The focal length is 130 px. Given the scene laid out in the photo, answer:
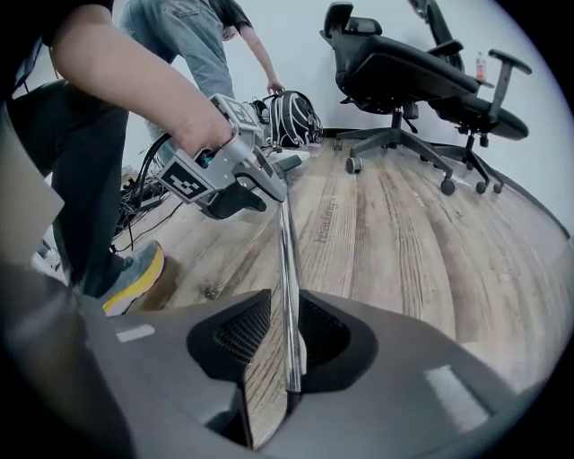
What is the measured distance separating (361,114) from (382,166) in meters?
0.805

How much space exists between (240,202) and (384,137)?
2.210 ft

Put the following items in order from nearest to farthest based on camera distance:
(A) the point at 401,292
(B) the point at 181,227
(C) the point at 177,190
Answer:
(C) the point at 177,190, (A) the point at 401,292, (B) the point at 181,227

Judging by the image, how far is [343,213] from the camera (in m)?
0.326

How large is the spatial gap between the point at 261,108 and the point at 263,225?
3.939 feet

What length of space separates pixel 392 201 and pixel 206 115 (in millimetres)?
462

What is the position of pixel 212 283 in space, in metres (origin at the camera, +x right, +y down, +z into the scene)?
(-0.141, 0.107, 0.232)

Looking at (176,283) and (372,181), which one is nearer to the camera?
(176,283)

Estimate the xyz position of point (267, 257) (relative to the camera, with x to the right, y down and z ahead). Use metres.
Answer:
(-0.036, 0.059, 0.263)

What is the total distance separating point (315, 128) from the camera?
82.7 centimetres

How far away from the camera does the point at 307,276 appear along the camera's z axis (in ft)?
0.728

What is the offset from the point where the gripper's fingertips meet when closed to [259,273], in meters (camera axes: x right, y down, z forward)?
(-0.041, 0.031, 0.132)

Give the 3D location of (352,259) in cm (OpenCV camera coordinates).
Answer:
(12.1, 5.8, 23.1)

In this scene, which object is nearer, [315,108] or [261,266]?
[261,266]

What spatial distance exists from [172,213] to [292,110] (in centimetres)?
93.1

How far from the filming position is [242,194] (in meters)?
0.233

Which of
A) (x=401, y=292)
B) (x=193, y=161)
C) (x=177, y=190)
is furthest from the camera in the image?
(x=401, y=292)

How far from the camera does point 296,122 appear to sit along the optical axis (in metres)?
0.792

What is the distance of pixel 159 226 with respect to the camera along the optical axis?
41.9 cm

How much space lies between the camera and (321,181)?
1.544 feet

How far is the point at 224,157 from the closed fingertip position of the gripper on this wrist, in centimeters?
16.2

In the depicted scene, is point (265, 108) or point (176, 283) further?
point (265, 108)

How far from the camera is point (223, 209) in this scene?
202mm

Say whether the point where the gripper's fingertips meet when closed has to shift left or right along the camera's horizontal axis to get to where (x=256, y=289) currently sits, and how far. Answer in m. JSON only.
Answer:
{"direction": "left", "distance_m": 0.042}

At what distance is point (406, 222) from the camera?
269 mm

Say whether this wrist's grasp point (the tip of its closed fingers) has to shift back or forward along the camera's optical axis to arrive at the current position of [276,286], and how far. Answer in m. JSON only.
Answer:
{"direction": "forward", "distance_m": 0.110}

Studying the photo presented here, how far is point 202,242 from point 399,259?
0.446 metres
